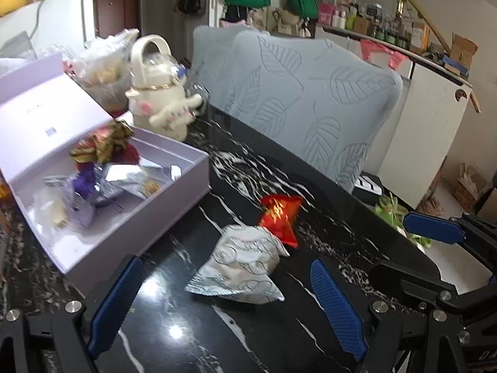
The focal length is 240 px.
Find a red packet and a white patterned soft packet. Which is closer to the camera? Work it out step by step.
Red packet: at (280, 215), depth: about 25.9 cm
White patterned soft packet: at (241, 265), depth: about 19.1 cm
Compare the depths: 19.1 < 25.9
Answer: white patterned soft packet
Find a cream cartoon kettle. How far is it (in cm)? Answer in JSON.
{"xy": [160, 85], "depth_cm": 32.4}
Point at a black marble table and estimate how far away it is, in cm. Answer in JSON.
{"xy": [226, 355], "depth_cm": 17.2}
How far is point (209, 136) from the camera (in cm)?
45.3
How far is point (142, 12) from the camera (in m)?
2.74
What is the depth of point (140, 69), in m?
0.30
